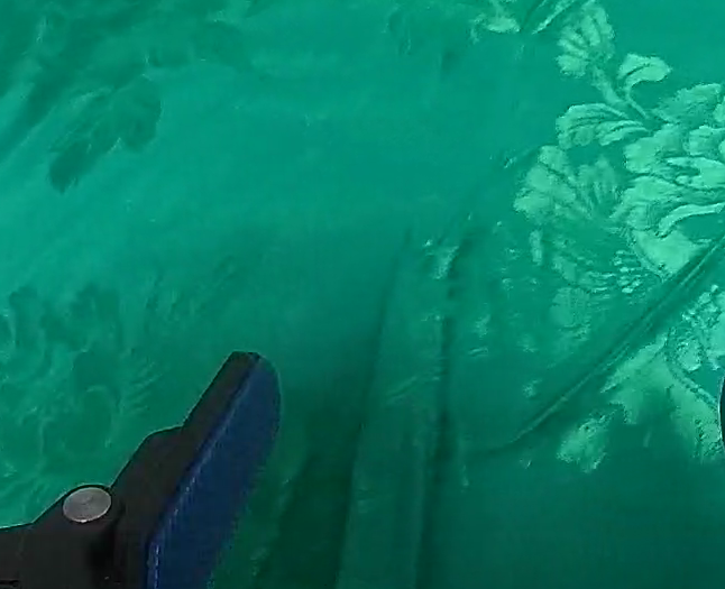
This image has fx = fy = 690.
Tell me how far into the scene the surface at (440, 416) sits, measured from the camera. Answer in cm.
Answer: Around 14.7 cm.
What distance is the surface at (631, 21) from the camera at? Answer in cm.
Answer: Around 19.5 cm.
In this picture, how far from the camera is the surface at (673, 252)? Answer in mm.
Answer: Around 156 mm.
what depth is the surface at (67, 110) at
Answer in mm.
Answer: Around 210 mm.
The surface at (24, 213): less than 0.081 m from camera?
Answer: No.
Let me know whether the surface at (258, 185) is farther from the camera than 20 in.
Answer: No.
